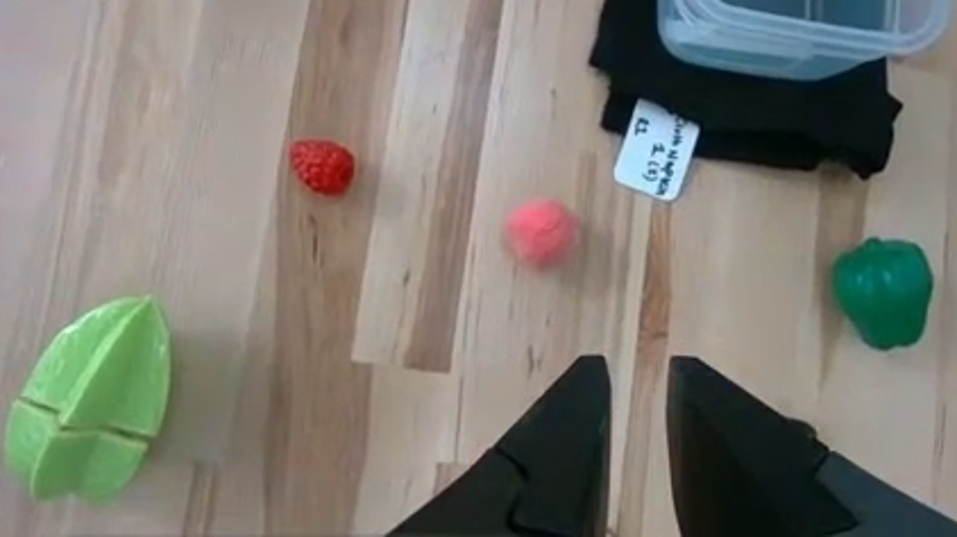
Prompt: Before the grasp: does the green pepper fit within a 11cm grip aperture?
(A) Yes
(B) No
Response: A

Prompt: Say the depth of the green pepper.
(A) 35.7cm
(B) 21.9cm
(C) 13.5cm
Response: A

